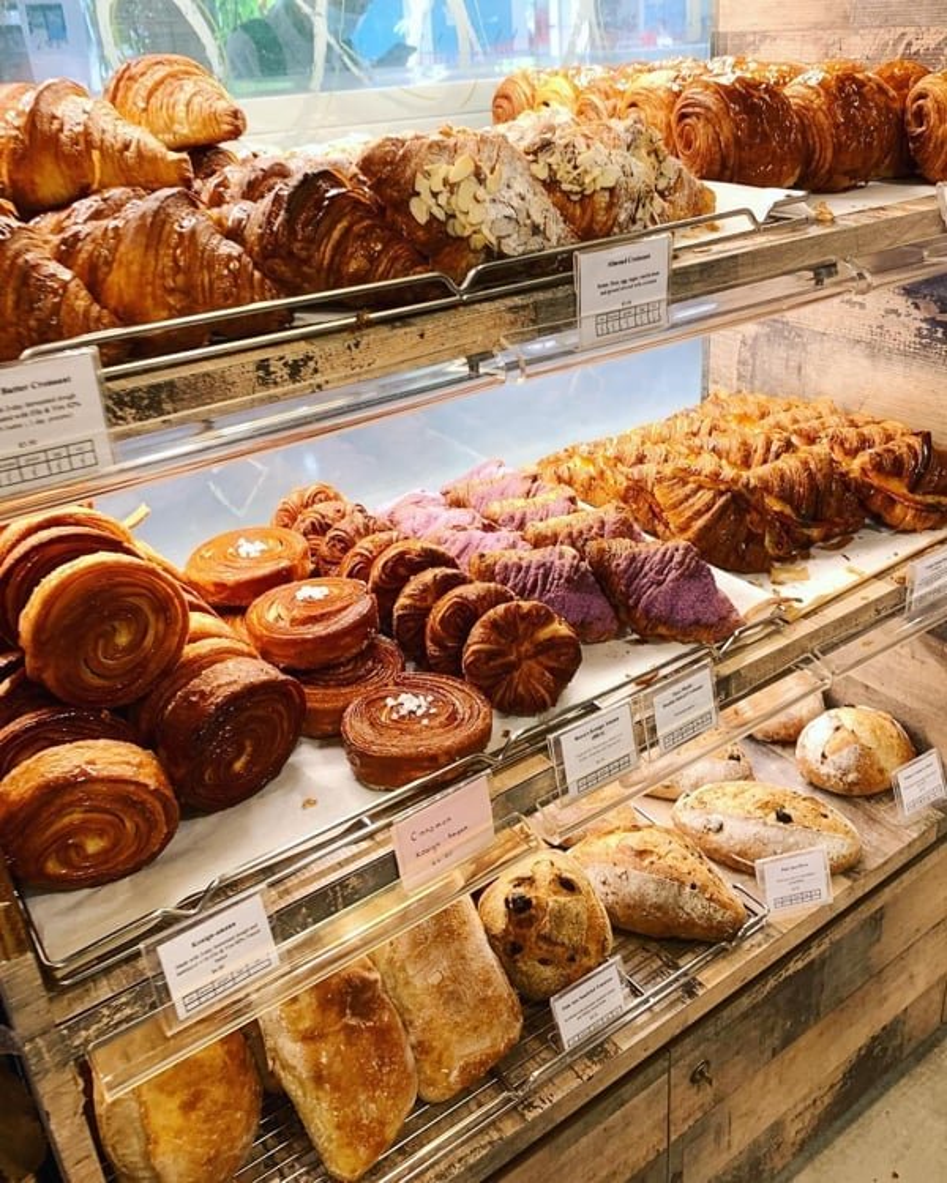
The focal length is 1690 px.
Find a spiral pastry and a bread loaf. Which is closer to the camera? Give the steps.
Spiral pastry: pixel (103, 630), depth ≈ 106.4 cm
Bread loaf: pixel (450, 999), depth ≈ 130.7 cm
Compare the depths: 106.4 < 130.7
Closer: spiral pastry
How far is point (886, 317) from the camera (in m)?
1.636
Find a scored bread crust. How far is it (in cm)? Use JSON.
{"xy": [763, 824], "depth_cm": 153.6}
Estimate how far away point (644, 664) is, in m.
1.281
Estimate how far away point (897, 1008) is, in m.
1.657
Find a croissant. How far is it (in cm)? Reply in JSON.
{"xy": [163, 262], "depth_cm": 103.7}
